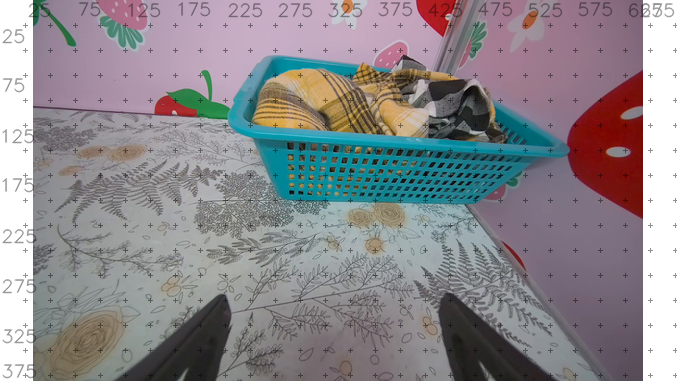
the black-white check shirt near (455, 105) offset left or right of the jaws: right: 13.6 centimeters
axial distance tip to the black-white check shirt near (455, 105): 18.3 centimeters
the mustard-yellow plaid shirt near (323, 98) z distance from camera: 24.6 centimeters
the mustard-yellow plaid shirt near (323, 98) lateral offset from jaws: left: 1.0 centimeters
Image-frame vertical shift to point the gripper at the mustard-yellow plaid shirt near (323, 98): up
